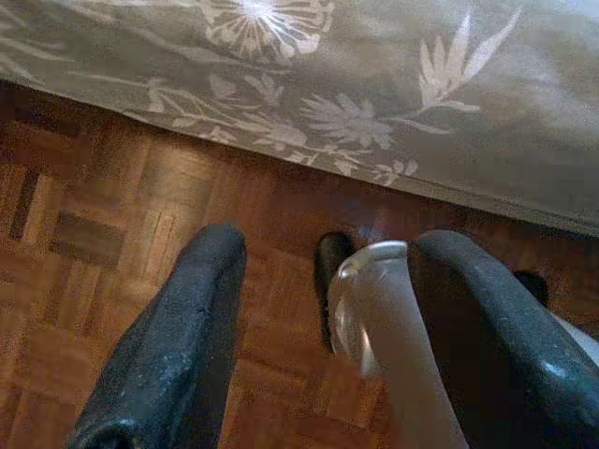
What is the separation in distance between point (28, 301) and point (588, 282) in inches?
38.24

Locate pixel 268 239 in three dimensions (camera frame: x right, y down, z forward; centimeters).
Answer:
(-5.4, 2.9, 65.1)

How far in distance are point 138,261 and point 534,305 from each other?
2.214 ft

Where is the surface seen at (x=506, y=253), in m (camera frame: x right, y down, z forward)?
(0.351, 0.051, 0.641)

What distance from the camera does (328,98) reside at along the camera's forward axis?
27.2 cm

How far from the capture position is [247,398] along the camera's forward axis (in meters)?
0.677

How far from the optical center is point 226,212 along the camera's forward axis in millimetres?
649

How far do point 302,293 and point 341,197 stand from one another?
0.583ft

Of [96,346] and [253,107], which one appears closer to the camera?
[253,107]

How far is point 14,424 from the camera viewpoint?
69.2 centimetres

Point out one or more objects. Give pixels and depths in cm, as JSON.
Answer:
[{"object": "parquet floor", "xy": [84, 253], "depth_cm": 66.6}]

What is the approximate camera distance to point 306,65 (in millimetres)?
246

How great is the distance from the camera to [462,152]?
0.956ft

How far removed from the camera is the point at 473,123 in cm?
25.0

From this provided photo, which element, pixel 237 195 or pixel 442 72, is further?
pixel 237 195

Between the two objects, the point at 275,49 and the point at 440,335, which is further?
the point at 275,49

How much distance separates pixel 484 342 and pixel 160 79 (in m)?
0.314

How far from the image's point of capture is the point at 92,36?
0.265 metres
